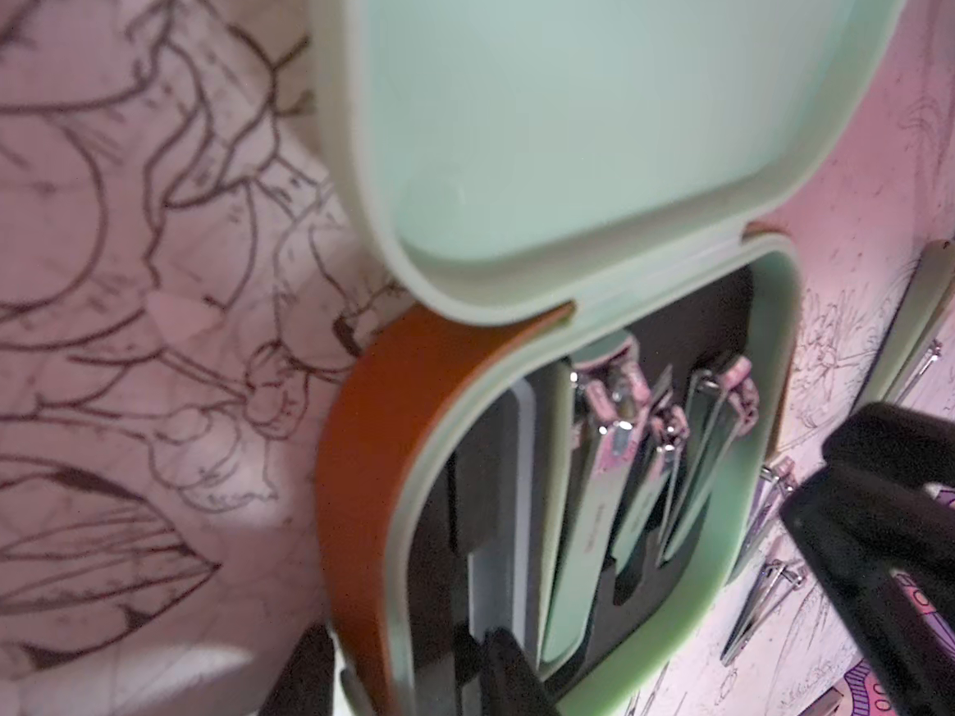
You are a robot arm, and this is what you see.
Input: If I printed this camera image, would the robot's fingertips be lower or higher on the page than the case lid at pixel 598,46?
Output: Lower.
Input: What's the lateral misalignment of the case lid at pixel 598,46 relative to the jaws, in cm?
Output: 2.0 cm right.
